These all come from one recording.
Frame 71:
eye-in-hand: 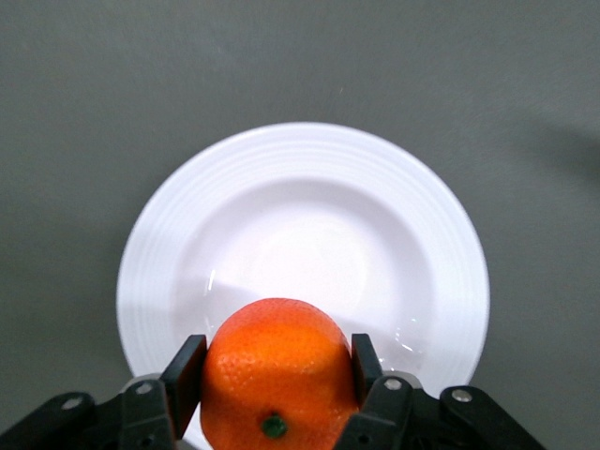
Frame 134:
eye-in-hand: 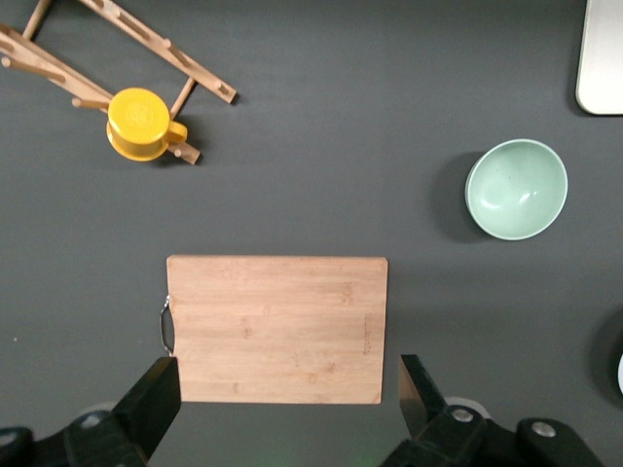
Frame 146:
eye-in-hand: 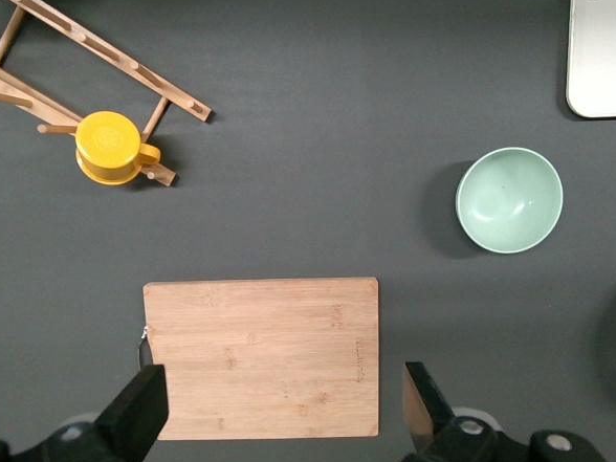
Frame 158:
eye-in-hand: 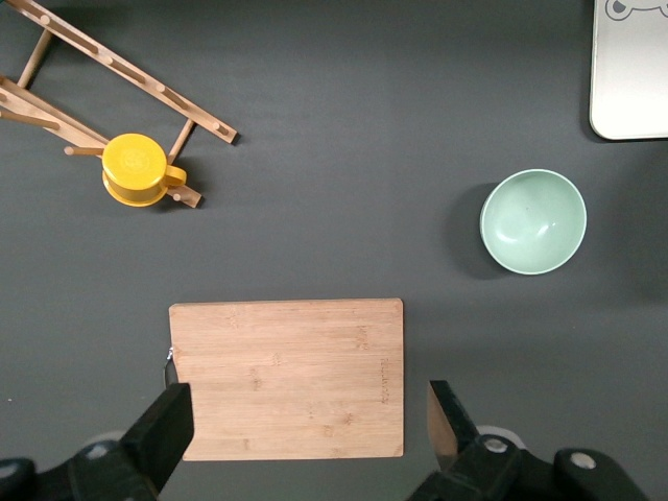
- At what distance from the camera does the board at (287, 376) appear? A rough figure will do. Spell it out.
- fifty-nine centimetres
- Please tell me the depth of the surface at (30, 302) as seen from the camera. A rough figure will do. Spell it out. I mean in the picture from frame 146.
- fifty-nine centimetres
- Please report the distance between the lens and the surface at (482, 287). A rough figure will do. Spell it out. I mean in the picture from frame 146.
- fifty-eight centimetres
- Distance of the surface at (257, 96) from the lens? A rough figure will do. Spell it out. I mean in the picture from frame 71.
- twenty-four centimetres
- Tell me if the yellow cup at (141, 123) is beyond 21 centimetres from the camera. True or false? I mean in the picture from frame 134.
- true
